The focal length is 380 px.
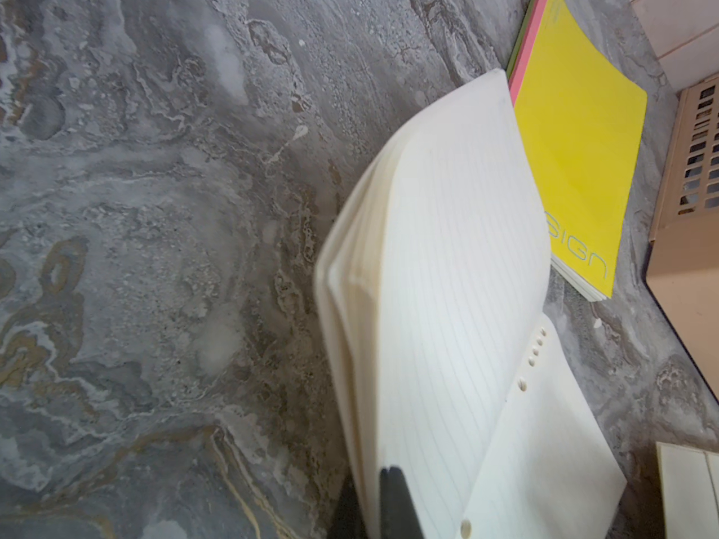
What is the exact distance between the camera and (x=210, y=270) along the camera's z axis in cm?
15.1

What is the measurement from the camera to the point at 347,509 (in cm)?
7.9

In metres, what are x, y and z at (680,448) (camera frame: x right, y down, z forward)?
(0.269, 0.140, 0.305)

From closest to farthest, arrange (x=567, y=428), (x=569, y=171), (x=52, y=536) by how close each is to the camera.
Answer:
(x=52, y=536) → (x=567, y=428) → (x=569, y=171)

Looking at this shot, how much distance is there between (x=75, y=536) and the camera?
0.391 ft

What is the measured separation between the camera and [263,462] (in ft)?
0.493

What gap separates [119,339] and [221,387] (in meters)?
0.038

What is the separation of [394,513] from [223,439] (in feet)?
0.300

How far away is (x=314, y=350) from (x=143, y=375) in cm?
6.4

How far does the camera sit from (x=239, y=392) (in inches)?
5.89

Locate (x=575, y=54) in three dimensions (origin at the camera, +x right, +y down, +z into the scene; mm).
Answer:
(177, -164, 304)

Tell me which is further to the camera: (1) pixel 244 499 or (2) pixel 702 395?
(2) pixel 702 395

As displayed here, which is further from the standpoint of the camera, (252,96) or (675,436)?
(675,436)

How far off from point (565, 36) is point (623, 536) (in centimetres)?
36.2

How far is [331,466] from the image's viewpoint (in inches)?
6.44

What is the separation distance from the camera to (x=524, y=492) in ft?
0.702

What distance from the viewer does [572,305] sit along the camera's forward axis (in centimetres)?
27.9

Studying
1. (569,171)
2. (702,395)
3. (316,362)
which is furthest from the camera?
(702,395)

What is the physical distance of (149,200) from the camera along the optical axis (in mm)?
144

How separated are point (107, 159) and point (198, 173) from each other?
3.0 cm

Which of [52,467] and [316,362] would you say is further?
[316,362]

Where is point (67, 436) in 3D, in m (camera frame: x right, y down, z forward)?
(-0.091, 0.049, 0.122)

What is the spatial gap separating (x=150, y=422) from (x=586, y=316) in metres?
0.292
